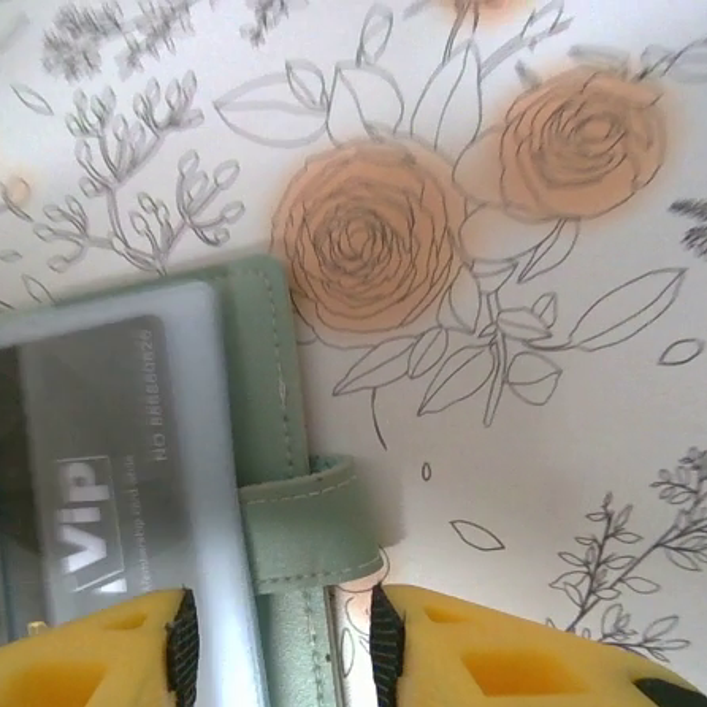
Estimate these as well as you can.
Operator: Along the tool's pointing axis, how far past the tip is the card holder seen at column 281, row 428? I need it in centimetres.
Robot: 3.9
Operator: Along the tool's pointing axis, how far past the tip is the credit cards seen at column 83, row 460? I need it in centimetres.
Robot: 4.8
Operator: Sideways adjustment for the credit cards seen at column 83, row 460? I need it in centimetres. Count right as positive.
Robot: -4.4
